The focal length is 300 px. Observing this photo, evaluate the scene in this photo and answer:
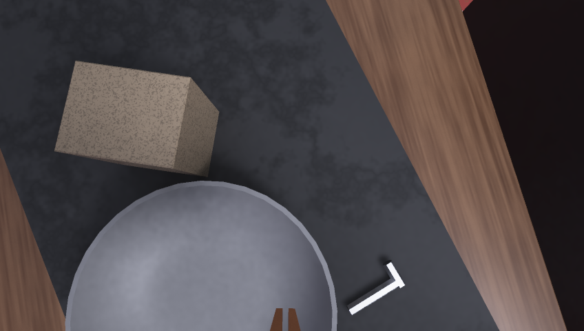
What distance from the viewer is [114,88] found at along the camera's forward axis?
0.16 m

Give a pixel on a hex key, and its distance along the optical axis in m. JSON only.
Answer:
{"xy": [379, 290], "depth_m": 0.209}

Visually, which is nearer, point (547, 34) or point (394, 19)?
point (394, 19)

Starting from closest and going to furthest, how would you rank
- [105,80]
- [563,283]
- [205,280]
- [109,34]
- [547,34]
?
[105,80] < [205,280] < [109,34] < [547,34] < [563,283]

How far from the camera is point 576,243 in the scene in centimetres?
49.4

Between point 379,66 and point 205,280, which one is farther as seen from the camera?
point 379,66

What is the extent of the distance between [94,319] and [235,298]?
3.46 inches

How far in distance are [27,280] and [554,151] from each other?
692 mm

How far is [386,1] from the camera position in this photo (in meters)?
0.24

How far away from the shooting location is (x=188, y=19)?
0.24m

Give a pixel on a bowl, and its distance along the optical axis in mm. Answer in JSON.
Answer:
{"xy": [202, 266], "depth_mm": 213}

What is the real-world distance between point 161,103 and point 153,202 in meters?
0.07

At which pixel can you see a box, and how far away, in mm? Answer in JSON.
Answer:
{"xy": [138, 119], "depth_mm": 159}

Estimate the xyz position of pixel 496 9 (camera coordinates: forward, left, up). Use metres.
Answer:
(0.539, -0.369, 0.282)

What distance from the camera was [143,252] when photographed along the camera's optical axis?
205mm

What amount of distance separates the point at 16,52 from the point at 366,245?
0.31m

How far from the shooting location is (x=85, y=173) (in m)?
0.22

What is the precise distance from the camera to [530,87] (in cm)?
50.8

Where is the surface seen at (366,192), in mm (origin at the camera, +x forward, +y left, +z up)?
(223, -56, -20)

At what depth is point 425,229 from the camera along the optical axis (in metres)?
0.22
